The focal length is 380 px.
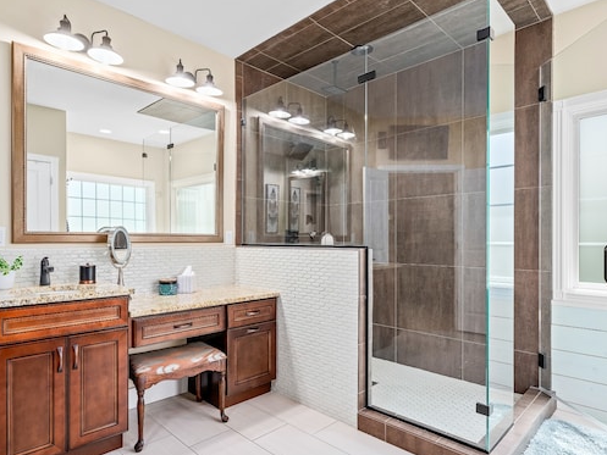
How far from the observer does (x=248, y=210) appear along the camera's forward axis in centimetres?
338

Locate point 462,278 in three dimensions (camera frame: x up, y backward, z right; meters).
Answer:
(-0.38, -2.82, 1.15)

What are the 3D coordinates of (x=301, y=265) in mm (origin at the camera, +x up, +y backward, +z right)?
(-276, -2763, -21)

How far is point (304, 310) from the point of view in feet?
8.92

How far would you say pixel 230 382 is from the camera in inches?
101

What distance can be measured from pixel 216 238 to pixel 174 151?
0.78m

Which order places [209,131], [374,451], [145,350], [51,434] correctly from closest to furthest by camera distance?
[51,434]
[374,451]
[145,350]
[209,131]

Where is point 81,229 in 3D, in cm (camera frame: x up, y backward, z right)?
(-2, -244, -146)

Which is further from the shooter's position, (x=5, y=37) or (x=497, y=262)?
(x=497, y=262)

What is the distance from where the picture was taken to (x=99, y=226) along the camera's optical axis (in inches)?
99.3

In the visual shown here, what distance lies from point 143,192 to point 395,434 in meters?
2.30

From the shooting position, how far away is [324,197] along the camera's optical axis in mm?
3399

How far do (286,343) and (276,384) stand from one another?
1.17 ft

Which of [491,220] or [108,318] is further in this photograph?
[491,220]

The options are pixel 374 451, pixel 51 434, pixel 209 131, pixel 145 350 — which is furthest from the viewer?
pixel 209 131

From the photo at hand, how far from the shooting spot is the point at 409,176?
310cm

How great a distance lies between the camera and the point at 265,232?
3335mm

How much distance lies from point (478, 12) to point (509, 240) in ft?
5.08

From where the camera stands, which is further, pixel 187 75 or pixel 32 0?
pixel 187 75

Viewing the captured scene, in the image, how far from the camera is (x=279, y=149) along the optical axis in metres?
3.42

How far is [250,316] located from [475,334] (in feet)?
5.18

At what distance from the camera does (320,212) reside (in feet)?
11.1

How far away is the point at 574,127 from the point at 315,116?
191 cm
